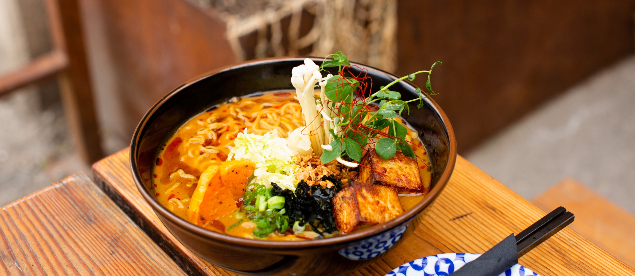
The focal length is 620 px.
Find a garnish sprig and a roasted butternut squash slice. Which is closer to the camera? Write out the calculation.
Garnish sprig: at (364, 113), depth: about 41.9 cm
Roasted butternut squash slice: at (201, 192), depth: about 37.3 cm
Depths: 37.3 < 41.9
Closer to the camera: roasted butternut squash slice
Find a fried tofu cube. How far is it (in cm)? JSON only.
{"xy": [365, 205], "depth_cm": 36.1}
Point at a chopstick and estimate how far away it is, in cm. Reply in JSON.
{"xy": [543, 229], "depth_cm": 36.1}
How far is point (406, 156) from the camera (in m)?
0.402
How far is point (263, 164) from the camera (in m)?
0.406
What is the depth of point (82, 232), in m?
0.419
